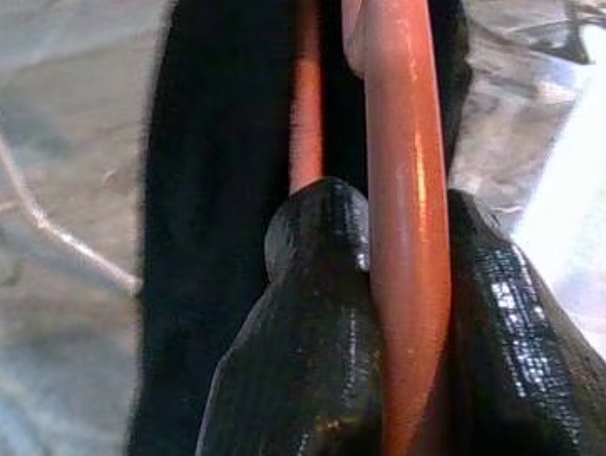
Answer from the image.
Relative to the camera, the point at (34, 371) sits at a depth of 994 mm.
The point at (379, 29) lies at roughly 80 mm from the camera.
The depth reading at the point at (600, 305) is 828 mm.
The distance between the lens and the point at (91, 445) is 918 mm.
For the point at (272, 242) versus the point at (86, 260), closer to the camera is the point at (272, 242).
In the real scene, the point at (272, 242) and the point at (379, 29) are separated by 30 mm, point to point.
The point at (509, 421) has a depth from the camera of 57 mm.
